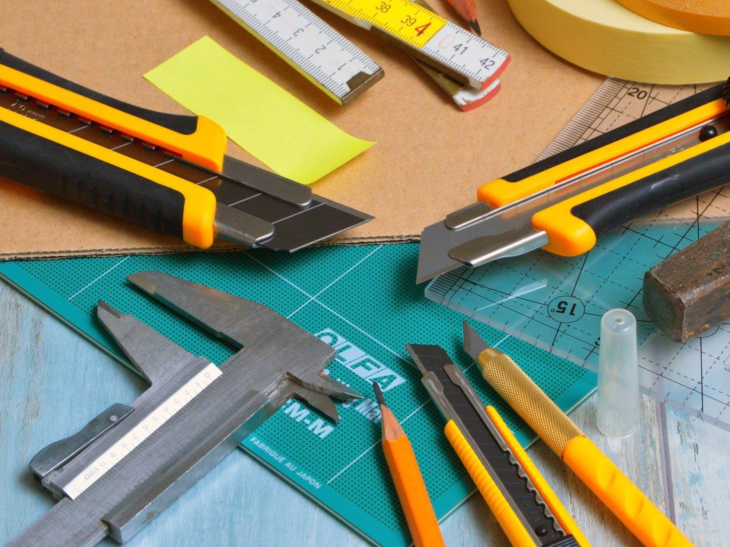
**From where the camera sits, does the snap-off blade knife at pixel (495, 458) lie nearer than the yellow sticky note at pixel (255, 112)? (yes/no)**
Yes

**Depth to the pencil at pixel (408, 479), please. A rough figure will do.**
About 0.35 meters from the camera.

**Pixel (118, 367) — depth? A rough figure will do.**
I'd estimate 0.38 meters.

